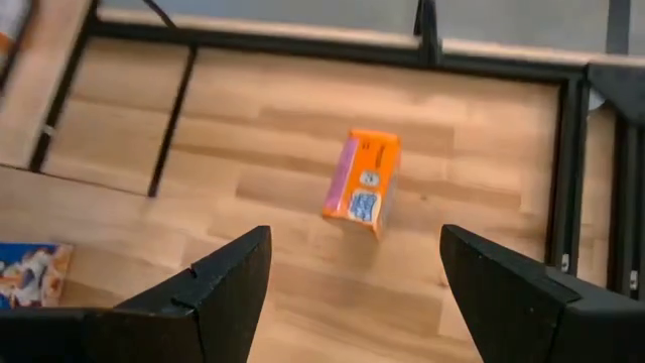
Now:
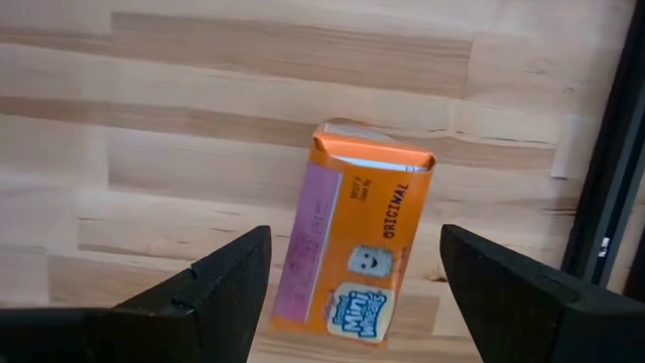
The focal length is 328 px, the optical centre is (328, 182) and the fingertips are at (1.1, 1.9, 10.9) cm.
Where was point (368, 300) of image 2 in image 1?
[367, 198]
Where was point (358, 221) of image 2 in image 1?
[364, 158]
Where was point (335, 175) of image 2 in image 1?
[355, 141]
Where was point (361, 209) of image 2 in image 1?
[366, 152]
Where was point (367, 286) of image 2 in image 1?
[367, 191]
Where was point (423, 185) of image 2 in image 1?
[394, 148]
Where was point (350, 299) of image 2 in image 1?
[359, 197]
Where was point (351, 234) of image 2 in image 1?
[361, 164]
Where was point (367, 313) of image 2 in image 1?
[367, 206]
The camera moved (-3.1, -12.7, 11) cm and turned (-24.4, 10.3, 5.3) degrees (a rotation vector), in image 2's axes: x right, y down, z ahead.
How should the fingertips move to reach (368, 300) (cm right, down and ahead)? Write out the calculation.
In image 1: (367, 198)
Lens distortion: small
Without the rotation = (367, 198) rotated by (24.4, -10.3, -5.3) degrees = (302, 51)
Parallax in y = 51 - 300 = -249 px
Pixels from centre = 51 - 182 = -131 px
Depth = (focal length · move down - pixels from centre · move ahead) / parallax = (328 · (-12.7) - (-131) · 11) / (-249) = (-4165.6 - (-1441)) / (-249) = -2724.6 / (-249) = 10.9 cm
Right of the camera = (x - centre x) · depth / focal length = (368 - 328) · 10.9 / 328 = 1.3 cm
Down from the camera = (y - centre y) · depth / focal length = (300 - 182) · 10.9 / 328 = 3.9 cm
From the fingertips = (right, down, depth) - fingertips = (1.3, 3.9, 10.9) - (1.1, 1.9, 10.9) = (0.2, 2.0, 0.0) cm
Would closing now pinch that exact spot? no
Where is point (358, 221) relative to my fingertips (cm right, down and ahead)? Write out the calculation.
In image 1: (364, 158)
Lens distortion: small
Without the rotation = (364, 158) rotated by (24.4, -10.3, -5.3) degrees = (295, 2)
Parallax in y = 2 - 221 = -219 px
Pixels from centre = 2 - 182 = -180 px
Depth = (focal length · move down - pixels from centre · move ahead) / parallax = (328 · (-12.7) - (-180) · 11) / (-219) = (-4165.6 - (-1980)) / (-219) = -2185.6 / (-219) = 10.0 cm
Right of the camera = (x - centre x) · depth / focal length = (358 - 328) · 10.0 / 328 = 0.9 cm
Down from the camera = (y - centre y) · depth / focal length = (221 - 182) · 10.0 / 328 = 1.2 cm
From the fingertips = (right, down, depth) - fingertips = (0.9, 1.2, 10.0) - (1.1, 1.9, 10.9) = (-0.2, -0.7, -0.9) cm
Would closing now pinch that exact spot? yes
